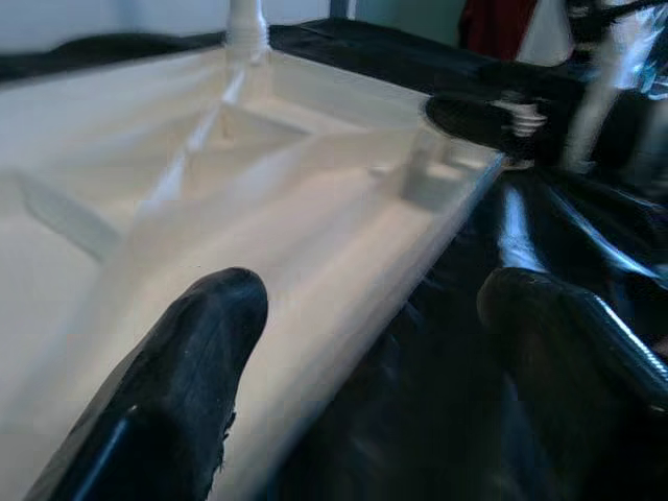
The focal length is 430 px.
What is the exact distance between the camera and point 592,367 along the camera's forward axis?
0.212 feet

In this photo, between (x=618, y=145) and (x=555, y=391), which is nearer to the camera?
(x=555, y=391)

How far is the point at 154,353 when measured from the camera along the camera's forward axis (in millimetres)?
64

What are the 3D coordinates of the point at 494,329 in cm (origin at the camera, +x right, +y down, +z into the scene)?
(3.5, 1.8, 9.7)

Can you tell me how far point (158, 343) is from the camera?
6.6 centimetres

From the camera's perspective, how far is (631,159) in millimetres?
229

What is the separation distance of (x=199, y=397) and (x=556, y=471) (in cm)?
6.1

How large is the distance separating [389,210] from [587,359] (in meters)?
0.20

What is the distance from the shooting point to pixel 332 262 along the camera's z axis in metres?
0.23

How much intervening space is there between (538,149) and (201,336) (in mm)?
234

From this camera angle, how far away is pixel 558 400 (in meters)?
0.07

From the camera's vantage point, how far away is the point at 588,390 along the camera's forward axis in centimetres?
6.5

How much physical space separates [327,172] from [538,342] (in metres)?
0.23

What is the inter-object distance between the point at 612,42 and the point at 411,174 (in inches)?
5.05

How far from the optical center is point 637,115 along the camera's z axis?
215mm

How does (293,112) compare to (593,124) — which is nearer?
(593,124)

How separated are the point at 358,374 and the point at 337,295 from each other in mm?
40

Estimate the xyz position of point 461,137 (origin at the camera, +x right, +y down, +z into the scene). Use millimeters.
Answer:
(74, -68, 255)

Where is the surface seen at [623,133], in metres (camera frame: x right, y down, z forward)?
(0.149, -0.061, 0.221)

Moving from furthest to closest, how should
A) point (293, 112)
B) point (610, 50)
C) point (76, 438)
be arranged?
point (293, 112)
point (610, 50)
point (76, 438)

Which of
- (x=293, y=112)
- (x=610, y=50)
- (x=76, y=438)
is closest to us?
(x=76, y=438)

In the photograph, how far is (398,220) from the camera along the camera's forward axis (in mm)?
258
